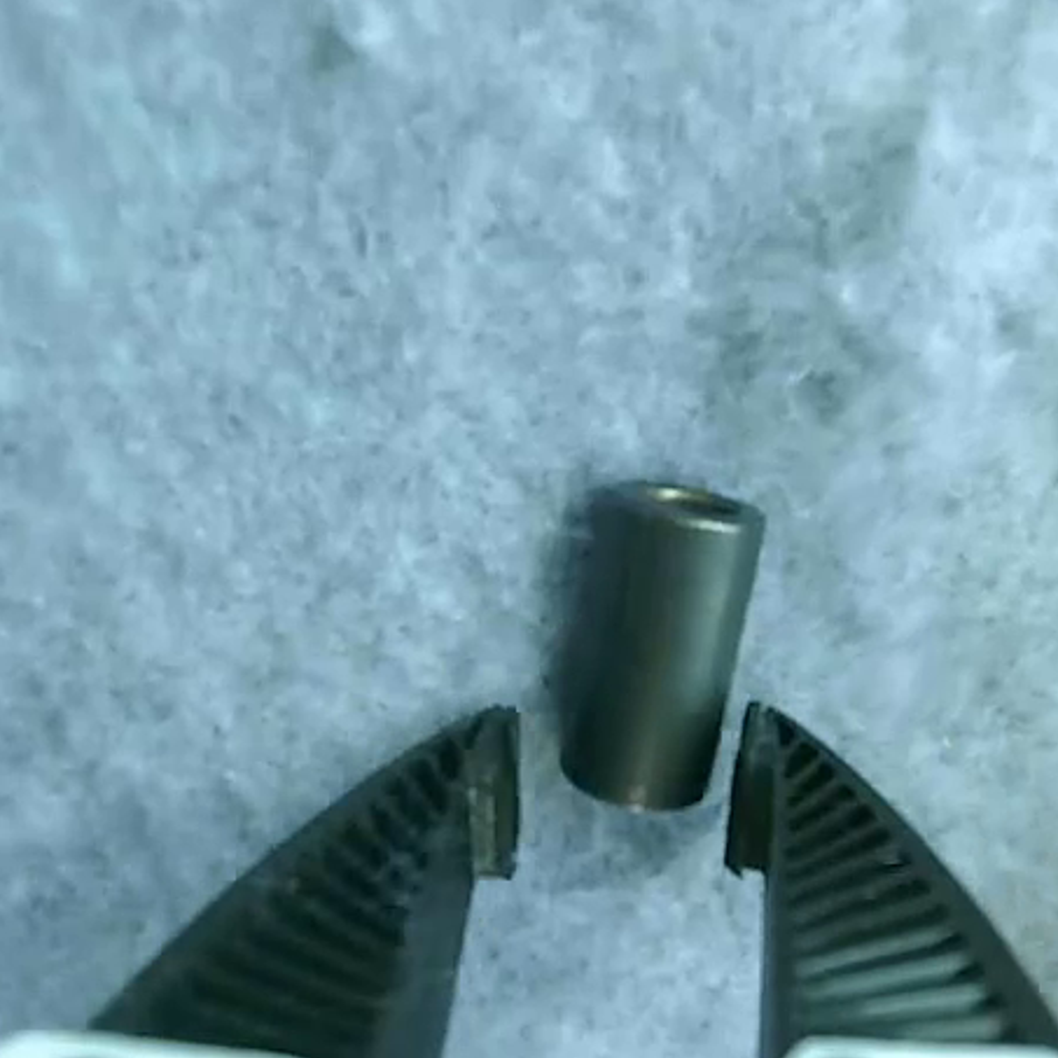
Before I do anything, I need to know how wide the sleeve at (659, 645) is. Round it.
2 centimetres

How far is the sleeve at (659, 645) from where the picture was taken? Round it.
11 centimetres

